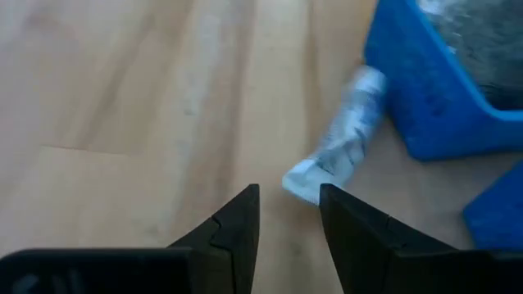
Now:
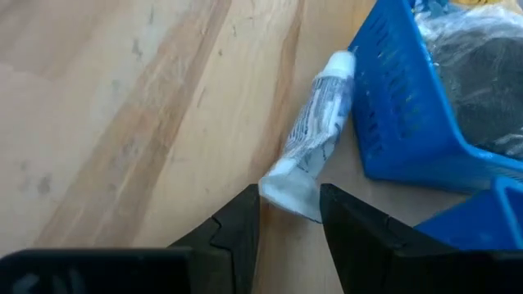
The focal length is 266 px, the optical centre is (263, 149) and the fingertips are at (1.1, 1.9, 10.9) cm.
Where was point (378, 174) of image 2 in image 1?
[424, 154]
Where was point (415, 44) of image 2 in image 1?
[424, 33]
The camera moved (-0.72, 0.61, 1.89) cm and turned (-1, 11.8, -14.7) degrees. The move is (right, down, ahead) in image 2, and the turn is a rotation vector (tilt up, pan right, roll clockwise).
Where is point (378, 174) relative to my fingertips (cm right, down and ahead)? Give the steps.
Match in image 1: (424, 154)
Lens distortion: small
Corrected for the turn = (424, 154) rotated by (1, -11.8, 14.7) degrees = (352, 179)
Disparity in x = 352 - 378 = -26 px
Pixels from centre = 352 - 263 = 89 px
Depth = (focal length × move right - pixels from centre × move ahead) / disparity = (266 × (-0.72) - 89 × 1.89) / (-26) = (-191.52 - 168.21) / (-26) = -359.73 / (-26) = 13.8 cm
Right of the camera = (x - centre x) × depth / focal length = (378 - 263) × 13.8 / 266 = 6.0 cm
Down from the camera = (y - centre y) × depth / focal length = (174 - 149) × 13.8 / 266 = 1.3 cm
Offset = (right, down, depth) - fingertips = (6.0, 1.3, 13.8) - (1.1, 1.9, 10.9) = (4.9, -0.6, 2.9) cm
If I closed now, would that point be between the fingertips? no
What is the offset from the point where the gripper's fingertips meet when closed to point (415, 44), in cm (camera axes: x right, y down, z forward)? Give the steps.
Match in image 1: (424, 33)
Lens distortion: small
Corrected for the turn = (424, 33) rotated by (1, -11.8, 14.7) degrees = (379, 74)
Disparity in x = 379 - 415 = -36 px
Pixels from centre = 379 - 263 = 116 px
Depth = (focal length × move right - pixels from centre × move ahead) / disparity = (266 × (-0.72) - 116 × 1.89) / (-36) = (-191.52 - 219.24) / (-36) = -410.76 / (-36) = 11.4 cm
Right of the camera = (x - centre x) × depth / focal length = (415 - 263) × 11.4 / 266 = 6.5 cm
Down from the camera = (y - centre y) × depth / focal length = (44 - 149) × 11.4 / 266 = -4.5 cm
Offset = (right, down, depth) - fingertips = (6.5, -4.5, 11.4) - (1.1, 1.9, 10.9) = (5.4, -6.4, 0.5) cm
If I closed now, would that point be between the fingertips? no
